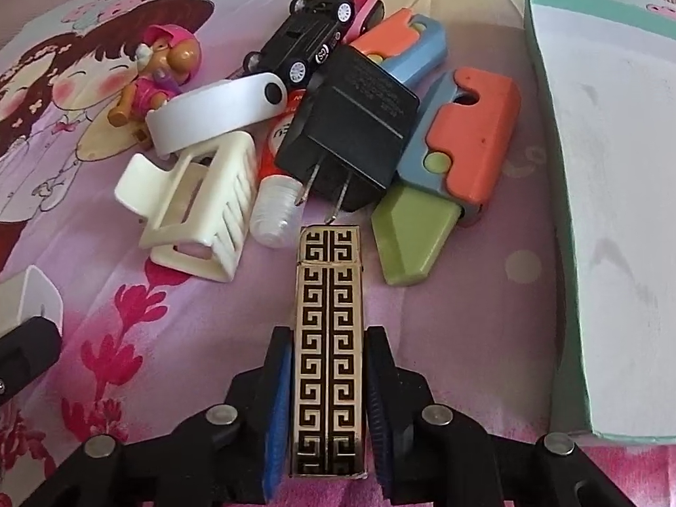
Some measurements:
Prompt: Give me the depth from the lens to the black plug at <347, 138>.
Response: 0.133 meters

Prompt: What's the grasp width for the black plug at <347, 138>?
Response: 0.040 meters

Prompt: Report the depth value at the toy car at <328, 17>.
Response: 0.182 meters

